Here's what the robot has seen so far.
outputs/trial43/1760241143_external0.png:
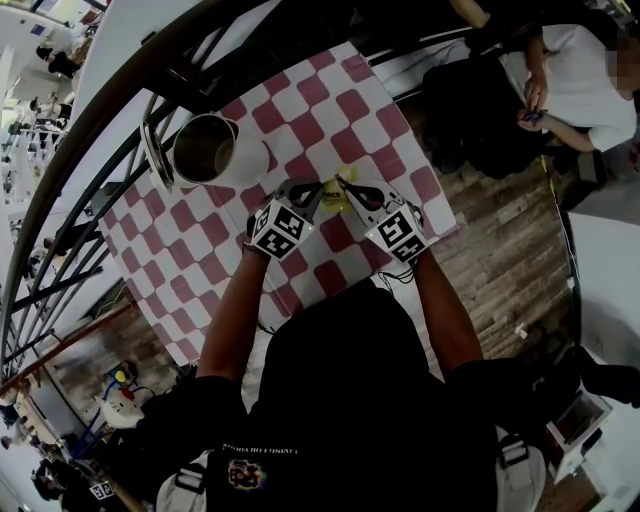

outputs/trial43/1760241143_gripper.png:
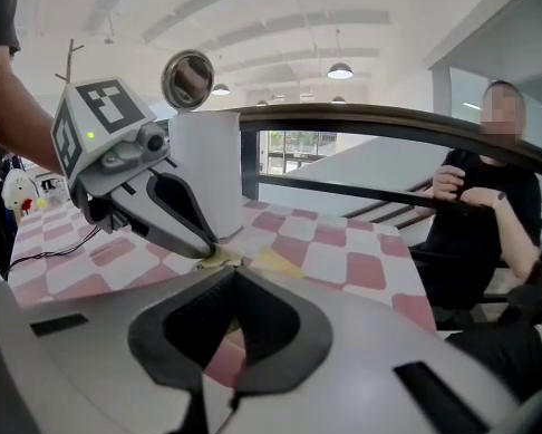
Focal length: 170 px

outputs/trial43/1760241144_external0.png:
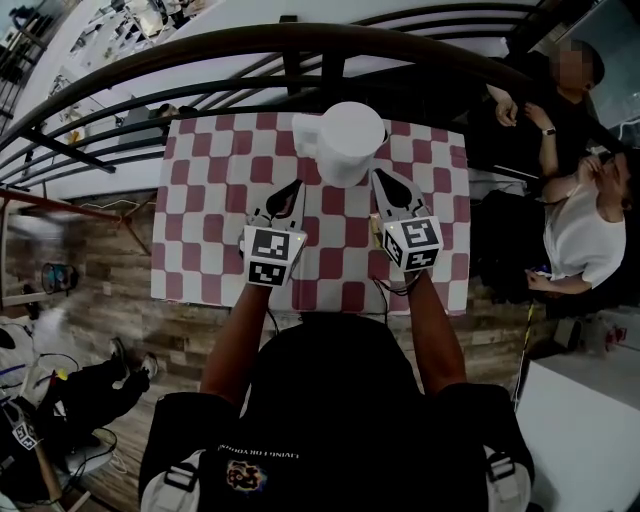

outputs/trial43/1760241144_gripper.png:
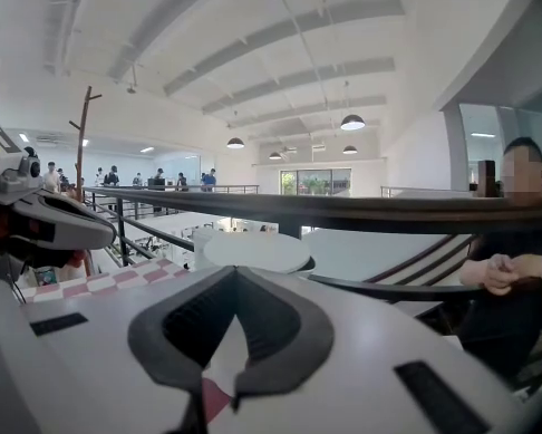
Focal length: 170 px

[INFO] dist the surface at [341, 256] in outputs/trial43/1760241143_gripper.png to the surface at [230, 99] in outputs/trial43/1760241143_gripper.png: 6.31 m
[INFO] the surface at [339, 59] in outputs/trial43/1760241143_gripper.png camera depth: 3.48 m
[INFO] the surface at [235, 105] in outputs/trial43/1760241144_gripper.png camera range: 4.21 m
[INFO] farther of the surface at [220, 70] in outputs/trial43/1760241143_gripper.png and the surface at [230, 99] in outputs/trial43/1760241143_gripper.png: the surface at [230, 99] in outputs/trial43/1760241143_gripper.png
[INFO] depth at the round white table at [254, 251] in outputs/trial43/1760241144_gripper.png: 0.21 m
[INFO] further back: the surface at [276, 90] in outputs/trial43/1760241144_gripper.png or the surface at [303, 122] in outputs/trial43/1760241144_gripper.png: the surface at [303, 122] in outputs/trial43/1760241144_gripper.png
